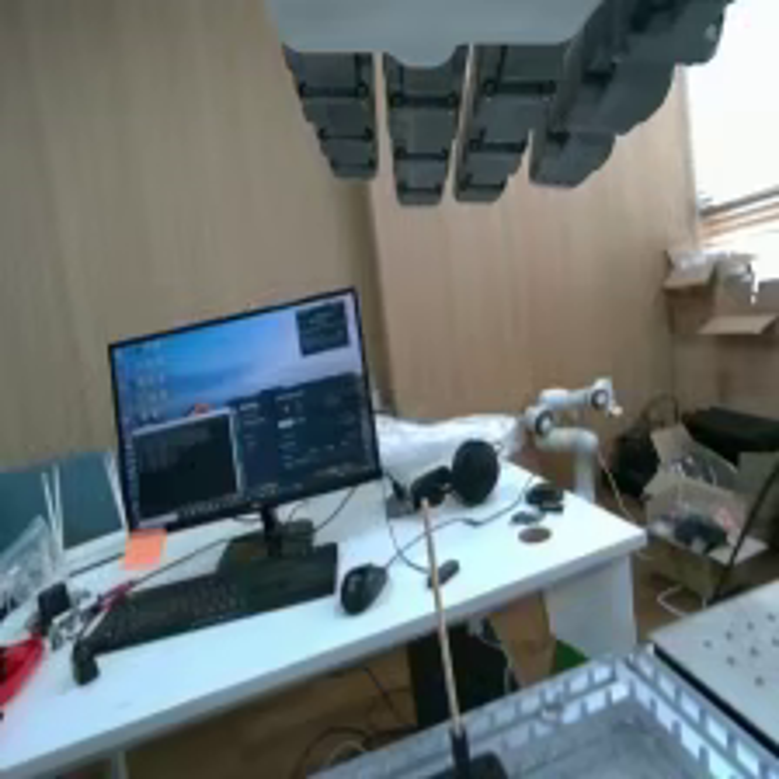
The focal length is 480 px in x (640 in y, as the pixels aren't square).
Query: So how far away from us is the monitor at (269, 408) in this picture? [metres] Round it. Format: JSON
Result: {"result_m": 1.04}
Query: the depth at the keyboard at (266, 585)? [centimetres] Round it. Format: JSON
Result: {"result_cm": 87}
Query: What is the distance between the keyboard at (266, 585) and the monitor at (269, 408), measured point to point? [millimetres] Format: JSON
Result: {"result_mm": 295}
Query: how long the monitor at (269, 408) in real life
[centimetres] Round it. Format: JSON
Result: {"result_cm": 54}
